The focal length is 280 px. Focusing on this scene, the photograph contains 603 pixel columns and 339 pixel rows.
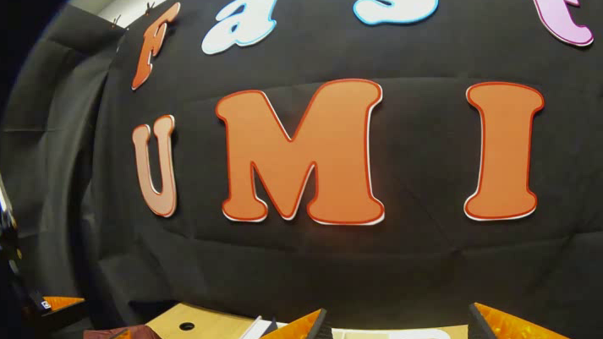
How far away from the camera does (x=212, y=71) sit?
0.622 metres

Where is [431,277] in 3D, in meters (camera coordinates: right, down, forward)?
(0.270, 0.268, 0.494)

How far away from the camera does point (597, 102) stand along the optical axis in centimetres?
31.5

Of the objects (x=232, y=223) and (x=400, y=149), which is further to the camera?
(x=232, y=223)

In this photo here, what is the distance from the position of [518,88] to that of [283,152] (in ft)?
1.619

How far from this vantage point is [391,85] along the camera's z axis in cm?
47.1

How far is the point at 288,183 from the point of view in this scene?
0.546 metres

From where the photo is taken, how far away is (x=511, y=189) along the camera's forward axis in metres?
0.412

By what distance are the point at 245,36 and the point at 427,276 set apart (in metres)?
0.777

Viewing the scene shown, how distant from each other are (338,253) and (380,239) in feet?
0.320

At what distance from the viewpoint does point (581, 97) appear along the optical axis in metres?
0.332

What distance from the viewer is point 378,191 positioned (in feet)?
1.618

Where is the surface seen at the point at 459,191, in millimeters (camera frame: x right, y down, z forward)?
(295, 44, 446)

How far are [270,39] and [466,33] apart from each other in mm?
432

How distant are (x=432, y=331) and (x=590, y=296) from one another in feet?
1.874

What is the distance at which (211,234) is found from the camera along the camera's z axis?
25.67 inches

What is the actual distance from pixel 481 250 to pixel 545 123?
0.344 meters

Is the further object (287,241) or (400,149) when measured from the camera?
(287,241)

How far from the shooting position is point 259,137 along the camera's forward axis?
1.834 ft

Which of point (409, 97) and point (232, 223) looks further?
point (232, 223)

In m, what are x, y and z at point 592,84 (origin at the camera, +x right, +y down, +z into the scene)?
(0.620, -0.260, 0.314)
